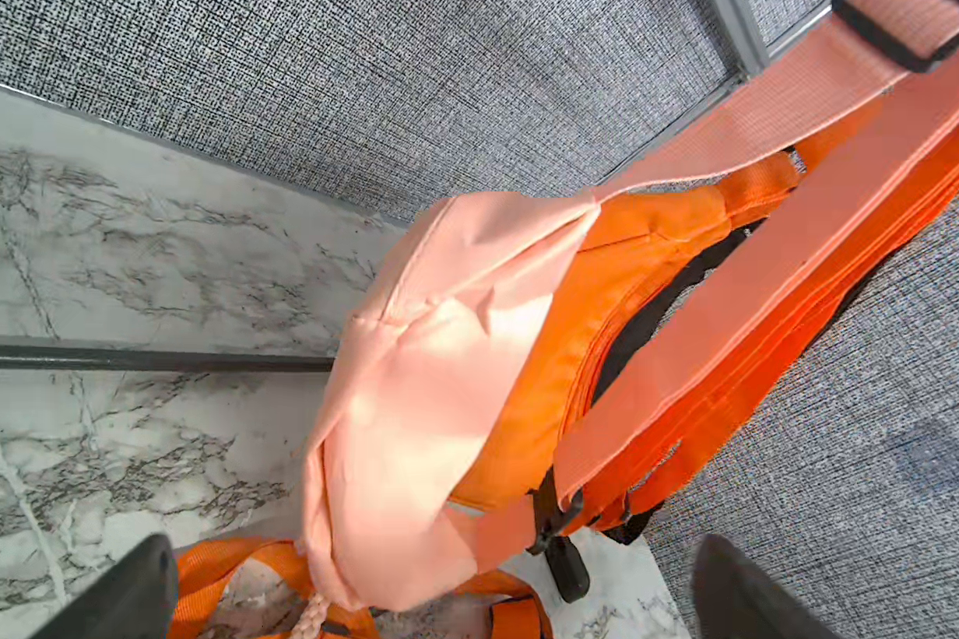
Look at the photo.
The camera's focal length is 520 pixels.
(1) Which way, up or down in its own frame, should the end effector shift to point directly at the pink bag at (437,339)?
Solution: down
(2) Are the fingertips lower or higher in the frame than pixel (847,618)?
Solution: higher
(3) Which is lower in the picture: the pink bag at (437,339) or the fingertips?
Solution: the fingertips
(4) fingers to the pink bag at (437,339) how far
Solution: 5.6 inches
